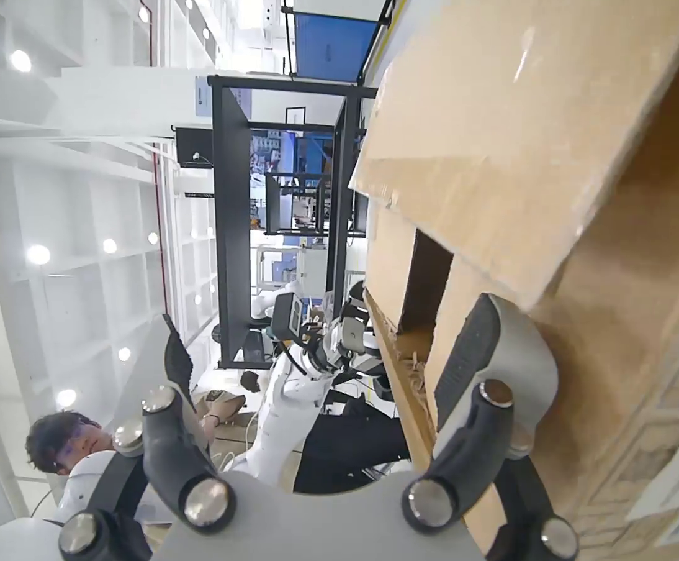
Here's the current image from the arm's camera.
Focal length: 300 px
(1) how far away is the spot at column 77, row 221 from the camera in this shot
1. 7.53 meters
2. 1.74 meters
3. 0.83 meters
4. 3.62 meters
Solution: 4
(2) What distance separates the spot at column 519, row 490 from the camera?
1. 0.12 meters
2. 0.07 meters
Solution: 2
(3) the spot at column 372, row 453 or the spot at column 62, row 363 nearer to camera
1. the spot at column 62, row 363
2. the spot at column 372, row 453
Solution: 2
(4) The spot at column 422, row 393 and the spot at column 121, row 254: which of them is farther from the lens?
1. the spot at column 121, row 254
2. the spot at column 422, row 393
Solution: 1
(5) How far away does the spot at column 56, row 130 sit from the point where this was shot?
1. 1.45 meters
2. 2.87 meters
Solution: 2
